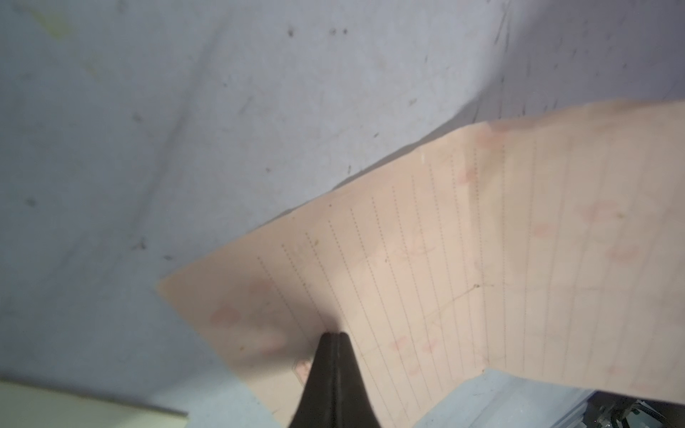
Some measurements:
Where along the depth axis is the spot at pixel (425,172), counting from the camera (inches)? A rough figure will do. roughly 3in
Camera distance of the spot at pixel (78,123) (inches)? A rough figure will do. roughly 2in
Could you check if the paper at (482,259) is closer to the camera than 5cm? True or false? false
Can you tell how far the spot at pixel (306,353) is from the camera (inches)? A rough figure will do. roughly 4in
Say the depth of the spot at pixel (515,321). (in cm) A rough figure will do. roughly 11cm
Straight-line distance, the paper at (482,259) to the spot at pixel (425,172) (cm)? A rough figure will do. roughly 5cm
